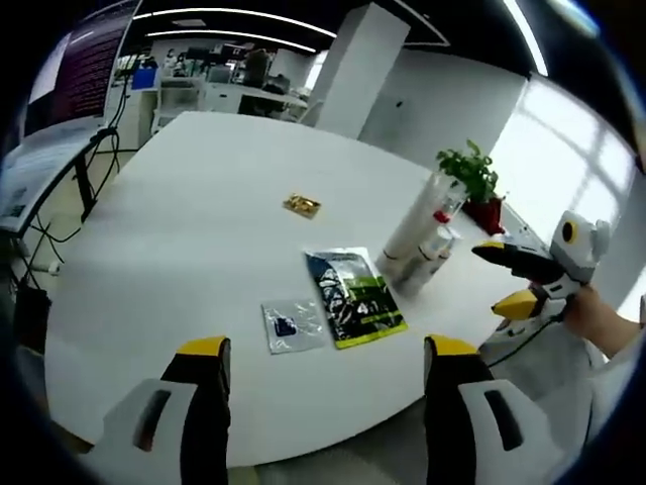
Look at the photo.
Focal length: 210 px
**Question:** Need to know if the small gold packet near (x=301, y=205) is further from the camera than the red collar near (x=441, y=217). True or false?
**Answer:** true

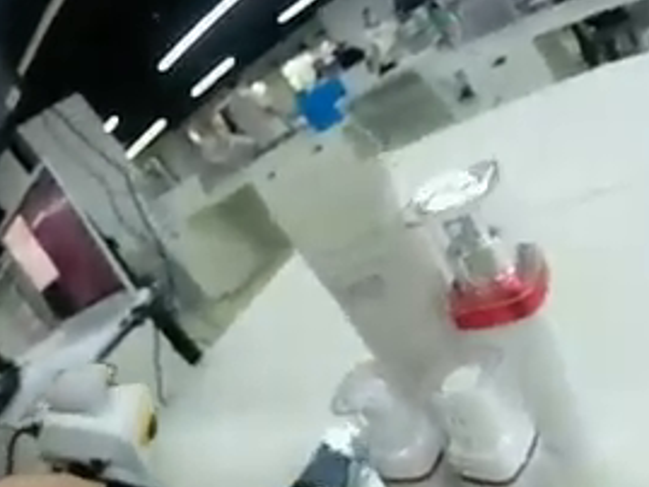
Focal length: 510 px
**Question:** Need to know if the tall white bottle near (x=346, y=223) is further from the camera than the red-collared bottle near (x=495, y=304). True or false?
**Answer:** true

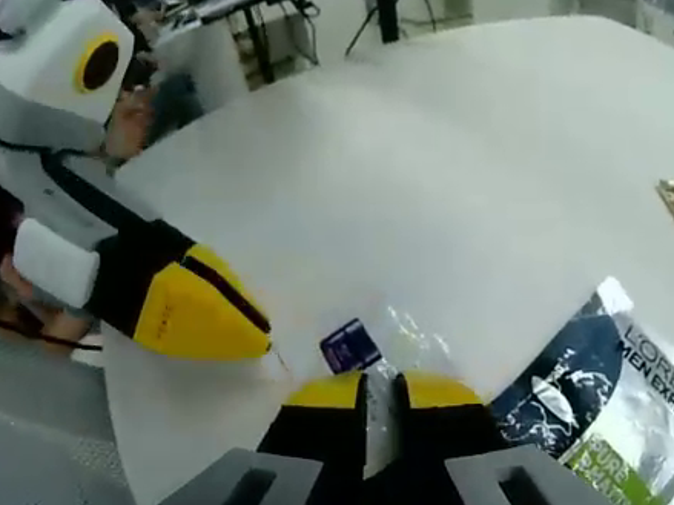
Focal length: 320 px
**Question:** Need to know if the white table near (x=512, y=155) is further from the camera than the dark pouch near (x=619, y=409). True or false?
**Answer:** true

